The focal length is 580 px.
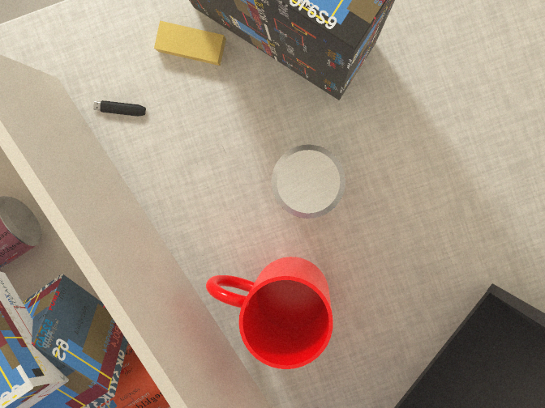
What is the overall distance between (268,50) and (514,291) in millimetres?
318

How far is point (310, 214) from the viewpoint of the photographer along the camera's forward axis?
0.41 m

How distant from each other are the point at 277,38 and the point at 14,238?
28.4 centimetres

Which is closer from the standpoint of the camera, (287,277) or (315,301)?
(287,277)

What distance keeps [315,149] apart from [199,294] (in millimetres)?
216

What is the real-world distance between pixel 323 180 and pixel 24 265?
0.32 meters

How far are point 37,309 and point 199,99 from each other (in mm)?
232

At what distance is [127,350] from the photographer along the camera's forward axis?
1.689ft

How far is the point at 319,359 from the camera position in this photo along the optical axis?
1.806 ft

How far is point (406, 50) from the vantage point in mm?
533

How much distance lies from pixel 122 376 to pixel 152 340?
0.396 feet

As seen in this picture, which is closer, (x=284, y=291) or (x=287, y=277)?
(x=287, y=277)

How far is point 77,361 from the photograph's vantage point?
16.89 inches

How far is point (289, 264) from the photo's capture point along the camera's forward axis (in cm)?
49.9

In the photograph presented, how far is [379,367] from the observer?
0.55 metres

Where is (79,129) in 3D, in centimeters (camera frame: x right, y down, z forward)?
(-17.1, -6.7, 52.7)

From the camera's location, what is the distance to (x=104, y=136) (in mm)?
556

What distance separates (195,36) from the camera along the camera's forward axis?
1.745 ft

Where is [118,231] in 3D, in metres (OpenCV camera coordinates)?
(-0.121, 0.022, 0.463)

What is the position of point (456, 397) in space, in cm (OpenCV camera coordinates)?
(17.1, 18.0, 53.4)
